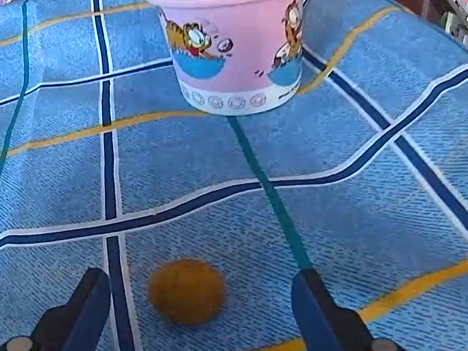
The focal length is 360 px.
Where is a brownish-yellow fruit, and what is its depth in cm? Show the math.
Pixel: (186, 289)
Edges: (148, 292), (225, 292)
Size in the image = 225 − 148 = 77 px
Actual size ≈ 2.9 cm
Depth = focal length × actual size / size in the image = 360 × 2.9 / 77 = 13.6 cm
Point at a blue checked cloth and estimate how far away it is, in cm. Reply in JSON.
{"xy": [406, 166], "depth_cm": 15.0}
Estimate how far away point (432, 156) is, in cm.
14.1
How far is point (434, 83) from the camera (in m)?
0.151
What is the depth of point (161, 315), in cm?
13.2
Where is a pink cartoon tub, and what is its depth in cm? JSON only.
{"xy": [231, 16], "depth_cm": 17.2}
